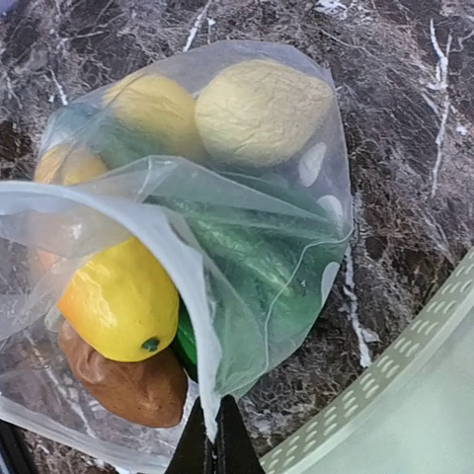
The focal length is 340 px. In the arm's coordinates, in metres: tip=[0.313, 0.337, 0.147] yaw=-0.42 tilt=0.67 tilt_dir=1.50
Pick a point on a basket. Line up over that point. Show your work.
Basket: at (445, 404)
Spot straight below the gripper: (267, 348)
Error right in the image ~ 0.126 m
Error up in the image ~ -0.048 m
Image right, in the arm's axes = (cos(yaw), sin(yaw)) = (cos(-0.42), sin(-0.42)) = (0.913, -0.408)
Image up, in the arm's axes = (-sin(yaw), cos(yaw)) = (0.408, 0.913)
Move = error right * image right + error up * image up = 0.126 * (0.913, -0.408) + (-0.048) * (0.408, 0.913) = (0.095, -0.095) m
New position = tip + move = (0.313, 0.337) + (0.095, -0.095) = (0.408, 0.242) m
Distance to move = sqrt(0.095**2 + (-0.095)**2) = 0.134 m
Already lined up (within 0.02 m)? 0.134 >= 0.02, so no
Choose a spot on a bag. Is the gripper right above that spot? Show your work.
Bag: at (264, 185)
Spot straight below the gripper: (267, 348)
Error right in the image ~ 0.005 m
Error up in the image ~ 0.100 m
Image right, in the arm's axes = (cos(yaw), sin(yaw)) = (cos(-0.42), sin(-0.42)) = (0.913, -0.408)
Image up, in the arm's axes = (-sin(yaw), cos(yaw)) = (0.408, 0.913)
Move = error right * image right + error up * image up = 0.005 * (0.913, -0.408) + 0.100 * (0.408, 0.913) = (0.045, 0.089) m
New position = tip + move = (0.313, 0.337) + (0.045, 0.089) = (0.358, 0.426) m
Distance to move = sqrt(0.045**2 + 0.089**2) = 0.100 m
Lined up (within 0.02 m)? 0.100 >= 0.02, so no
